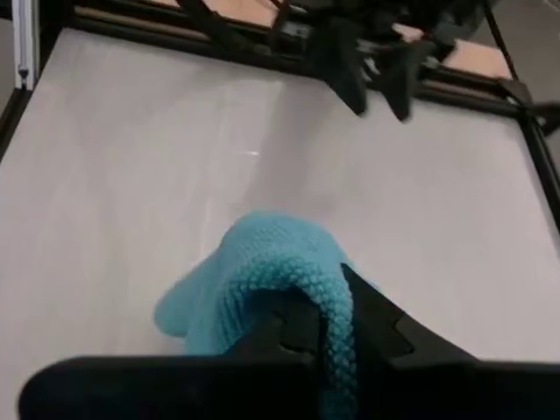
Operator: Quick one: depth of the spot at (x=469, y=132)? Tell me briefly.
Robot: It's about 59.3cm away.
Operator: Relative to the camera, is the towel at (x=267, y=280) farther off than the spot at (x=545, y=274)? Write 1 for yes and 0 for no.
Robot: 0
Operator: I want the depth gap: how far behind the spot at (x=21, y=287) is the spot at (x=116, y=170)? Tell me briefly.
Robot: Estimated 7.7cm.
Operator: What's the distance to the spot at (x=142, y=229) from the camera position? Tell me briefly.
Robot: Depth: 40.4cm.
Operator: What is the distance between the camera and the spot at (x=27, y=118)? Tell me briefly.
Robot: Roughly 43.1cm from the viewpoint.
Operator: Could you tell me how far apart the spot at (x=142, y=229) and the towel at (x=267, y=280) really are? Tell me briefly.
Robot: Somewhere around 34.4cm.
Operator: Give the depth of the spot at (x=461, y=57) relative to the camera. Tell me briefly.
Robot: The depth is 67.5cm.
